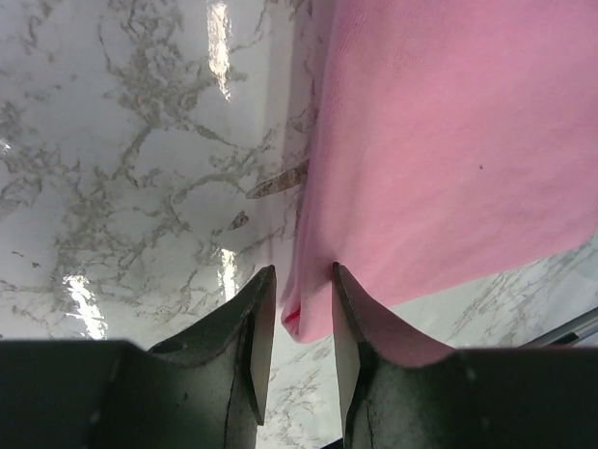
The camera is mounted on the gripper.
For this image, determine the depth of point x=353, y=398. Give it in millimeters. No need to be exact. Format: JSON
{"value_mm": 90}
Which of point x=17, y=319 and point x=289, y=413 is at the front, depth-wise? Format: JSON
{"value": "point x=17, y=319"}
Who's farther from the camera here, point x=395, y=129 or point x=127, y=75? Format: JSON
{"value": "point x=395, y=129"}
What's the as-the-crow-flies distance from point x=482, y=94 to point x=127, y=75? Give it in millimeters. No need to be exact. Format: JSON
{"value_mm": 122}
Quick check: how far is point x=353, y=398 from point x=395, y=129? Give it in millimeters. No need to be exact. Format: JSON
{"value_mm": 90}
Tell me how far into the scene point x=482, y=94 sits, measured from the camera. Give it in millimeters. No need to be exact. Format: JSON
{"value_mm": 141}
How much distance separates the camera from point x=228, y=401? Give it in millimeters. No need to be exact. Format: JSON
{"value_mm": 69}
